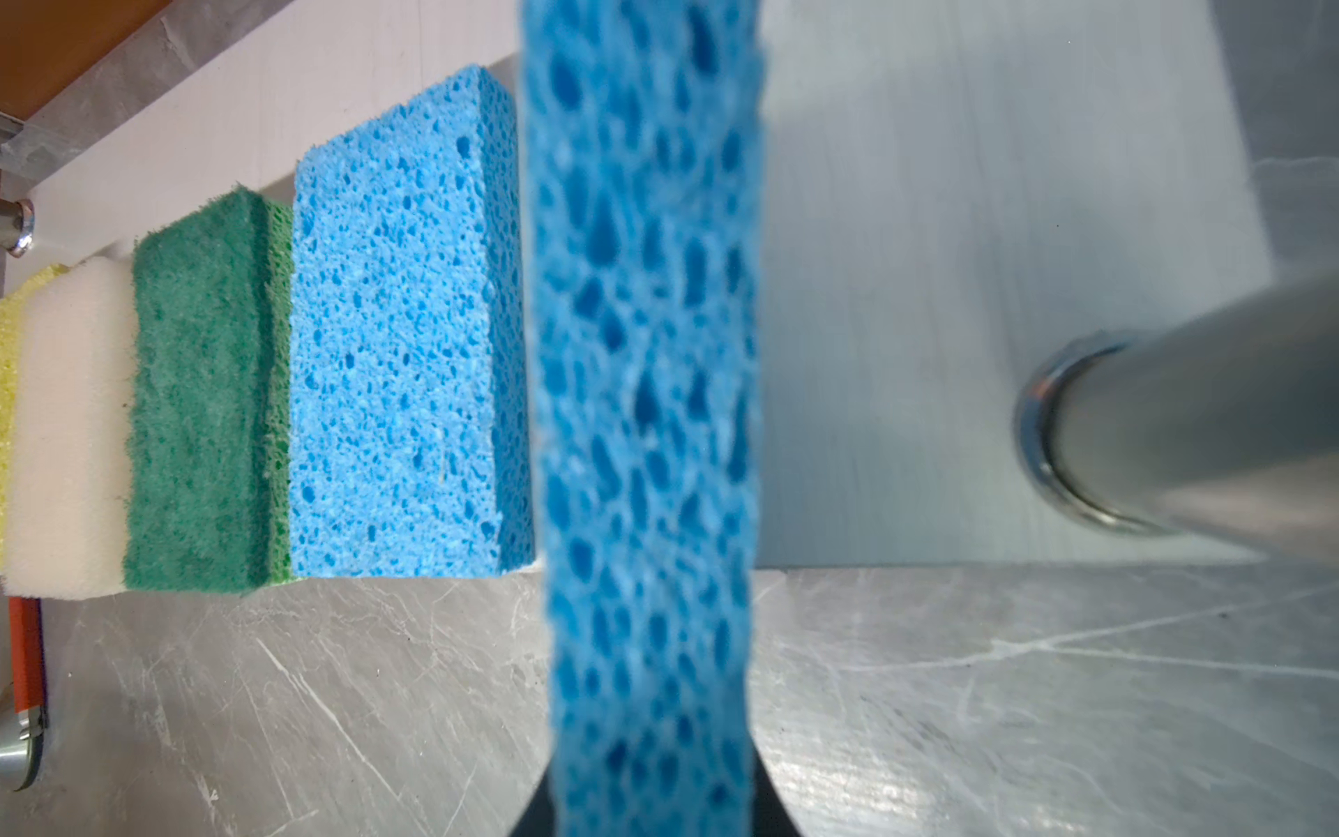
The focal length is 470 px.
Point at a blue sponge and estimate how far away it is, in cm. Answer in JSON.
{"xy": [411, 451], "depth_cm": 13.1}
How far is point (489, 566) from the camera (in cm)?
12.0
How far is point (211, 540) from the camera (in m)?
0.150
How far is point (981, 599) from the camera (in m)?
0.139
